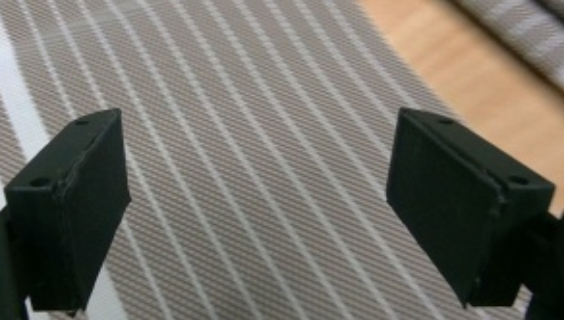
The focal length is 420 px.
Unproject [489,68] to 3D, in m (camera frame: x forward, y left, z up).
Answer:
(0.208, -0.097, 0.043)

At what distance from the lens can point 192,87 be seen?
0.608 ft

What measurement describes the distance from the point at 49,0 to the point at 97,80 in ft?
0.191

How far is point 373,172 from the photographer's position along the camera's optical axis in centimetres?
17.7

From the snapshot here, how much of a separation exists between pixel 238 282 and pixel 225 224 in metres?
0.022

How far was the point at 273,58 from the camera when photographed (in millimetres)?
198

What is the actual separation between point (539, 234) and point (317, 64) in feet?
0.451

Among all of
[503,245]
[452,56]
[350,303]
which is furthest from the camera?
[452,56]

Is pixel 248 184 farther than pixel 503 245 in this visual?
Yes

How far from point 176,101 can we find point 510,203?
139 mm

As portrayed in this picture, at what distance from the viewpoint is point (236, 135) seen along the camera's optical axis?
0.177 meters

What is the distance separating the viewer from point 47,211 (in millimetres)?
67

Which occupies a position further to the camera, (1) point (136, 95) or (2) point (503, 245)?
(1) point (136, 95)

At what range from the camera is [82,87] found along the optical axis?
0.177 meters

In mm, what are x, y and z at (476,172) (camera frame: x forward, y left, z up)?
(83, -36, -2)

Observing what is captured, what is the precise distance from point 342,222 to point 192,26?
118 mm

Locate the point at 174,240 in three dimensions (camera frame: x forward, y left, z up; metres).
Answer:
(0.153, 0.040, -0.030)

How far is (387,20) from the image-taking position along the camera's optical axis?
0.712ft

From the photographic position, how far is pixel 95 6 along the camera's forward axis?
0.199 metres

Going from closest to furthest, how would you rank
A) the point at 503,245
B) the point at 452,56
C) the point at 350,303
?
the point at 503,245 → the point at 350,303 → the point at 452,56

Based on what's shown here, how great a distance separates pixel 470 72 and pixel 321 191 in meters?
0.097

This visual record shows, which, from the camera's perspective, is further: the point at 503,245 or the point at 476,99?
the point at 476,99

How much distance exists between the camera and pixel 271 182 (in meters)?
0.169
